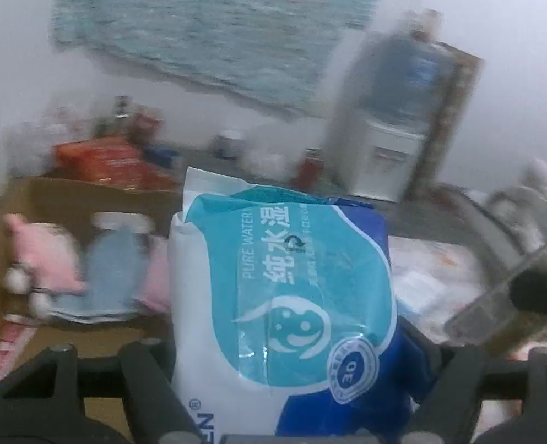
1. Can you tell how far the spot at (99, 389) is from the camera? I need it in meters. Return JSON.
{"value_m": 0.09}
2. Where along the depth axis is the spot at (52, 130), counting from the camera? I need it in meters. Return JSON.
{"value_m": 1.34}
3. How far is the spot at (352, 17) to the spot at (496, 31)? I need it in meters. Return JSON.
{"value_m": 0.72}
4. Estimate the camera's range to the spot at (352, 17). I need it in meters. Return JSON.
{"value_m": 1.62}
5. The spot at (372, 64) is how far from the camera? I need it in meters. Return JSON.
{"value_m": 1.74}
